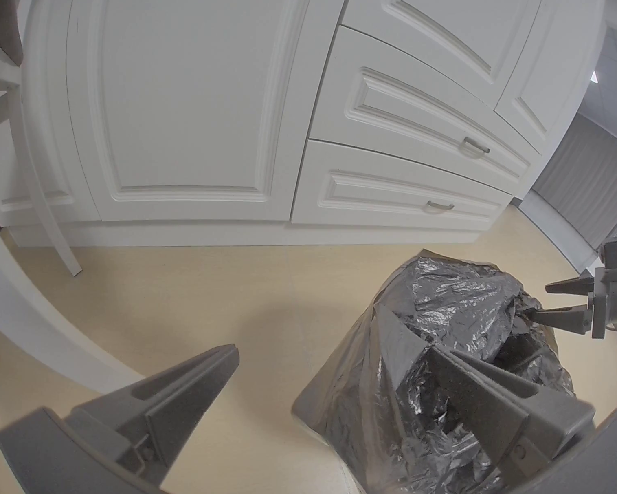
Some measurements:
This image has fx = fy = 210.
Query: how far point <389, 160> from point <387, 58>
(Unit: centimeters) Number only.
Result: 19.0
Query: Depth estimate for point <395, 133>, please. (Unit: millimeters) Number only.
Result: 341
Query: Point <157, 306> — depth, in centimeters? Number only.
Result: 34.1
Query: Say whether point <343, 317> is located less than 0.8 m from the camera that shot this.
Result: yes
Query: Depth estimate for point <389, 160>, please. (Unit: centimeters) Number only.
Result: 38.2
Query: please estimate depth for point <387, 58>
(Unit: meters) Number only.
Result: 0.241
